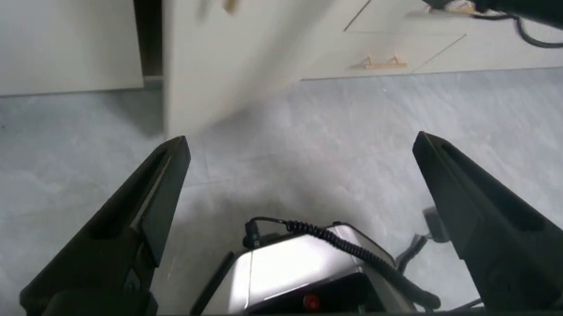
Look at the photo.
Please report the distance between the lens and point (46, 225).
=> ~63.3 cm
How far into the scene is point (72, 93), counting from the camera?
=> ~69.6 cm
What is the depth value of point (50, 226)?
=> ~63.6 cm
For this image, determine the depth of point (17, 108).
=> ~65.5 cm
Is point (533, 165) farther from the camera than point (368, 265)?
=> yes
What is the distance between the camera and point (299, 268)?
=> ~57.8 cm
